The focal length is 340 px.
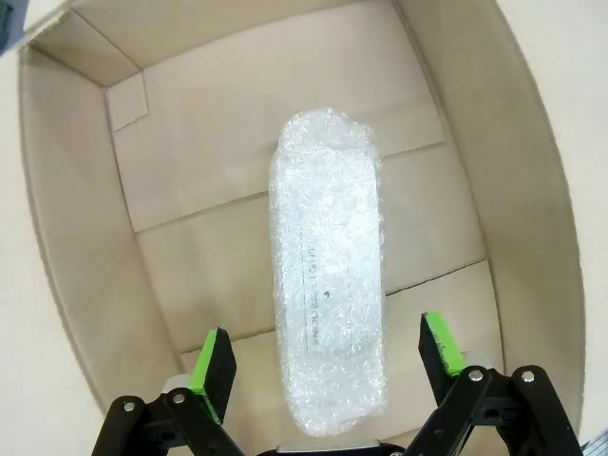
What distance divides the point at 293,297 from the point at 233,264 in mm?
87

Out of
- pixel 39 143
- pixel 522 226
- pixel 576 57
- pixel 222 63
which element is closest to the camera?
pixel 576 57

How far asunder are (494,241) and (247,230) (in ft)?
0.570

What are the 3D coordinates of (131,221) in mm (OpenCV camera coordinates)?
(-128, -8, 234)

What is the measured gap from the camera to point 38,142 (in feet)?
0.479

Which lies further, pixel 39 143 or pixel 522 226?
pixel 522 226

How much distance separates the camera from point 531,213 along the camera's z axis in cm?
16.2

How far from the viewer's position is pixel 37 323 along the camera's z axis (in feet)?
0.439

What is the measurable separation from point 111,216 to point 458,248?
24.5cm

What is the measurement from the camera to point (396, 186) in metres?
0.230

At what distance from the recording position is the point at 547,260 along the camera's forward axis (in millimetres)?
157

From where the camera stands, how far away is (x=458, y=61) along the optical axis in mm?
180

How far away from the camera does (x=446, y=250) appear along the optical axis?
231 mm

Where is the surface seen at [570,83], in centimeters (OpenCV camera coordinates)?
(13.2, -7.4, 12.1)

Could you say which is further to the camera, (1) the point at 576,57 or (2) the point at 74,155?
(2) the point at 74,155

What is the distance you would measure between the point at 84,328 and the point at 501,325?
286 mm

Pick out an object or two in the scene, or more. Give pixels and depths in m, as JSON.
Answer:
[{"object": "bubble-wrapped clock", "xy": [328, 285], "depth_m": 0.159}, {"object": "cardboard box", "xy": [180, 142], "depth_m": 0.231}]

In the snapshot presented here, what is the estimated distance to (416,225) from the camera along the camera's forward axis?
231mm
